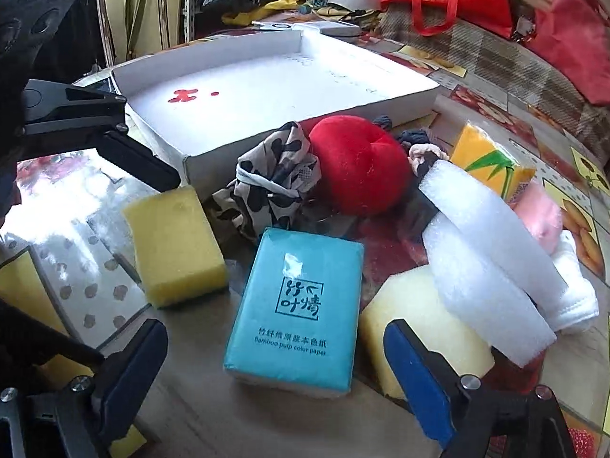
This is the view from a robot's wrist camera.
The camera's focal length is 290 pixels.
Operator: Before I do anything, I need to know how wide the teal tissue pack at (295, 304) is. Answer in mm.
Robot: Around 47 millimeters.
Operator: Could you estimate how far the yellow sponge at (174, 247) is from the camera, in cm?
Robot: Around 13.1 centimeters.
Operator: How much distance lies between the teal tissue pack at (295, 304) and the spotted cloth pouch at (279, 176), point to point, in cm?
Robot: Around 5.8 centimeters.
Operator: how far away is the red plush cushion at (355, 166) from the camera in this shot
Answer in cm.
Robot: Around 14.2 centimeters.
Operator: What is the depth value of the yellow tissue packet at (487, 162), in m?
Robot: Around 0.132 meters.
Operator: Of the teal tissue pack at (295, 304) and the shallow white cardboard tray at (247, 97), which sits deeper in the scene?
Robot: The shallow white cardboard tray.
